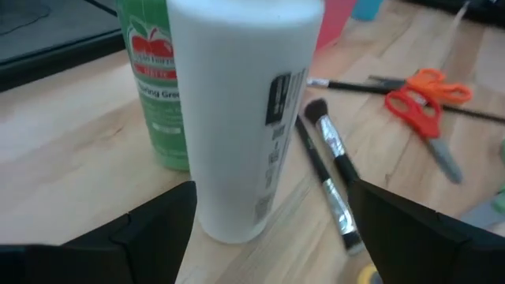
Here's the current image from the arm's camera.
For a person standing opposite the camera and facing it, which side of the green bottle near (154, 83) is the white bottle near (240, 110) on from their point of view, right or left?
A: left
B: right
A
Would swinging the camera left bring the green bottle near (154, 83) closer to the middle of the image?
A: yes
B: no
A
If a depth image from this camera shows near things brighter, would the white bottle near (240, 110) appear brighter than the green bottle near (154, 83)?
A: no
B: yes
B
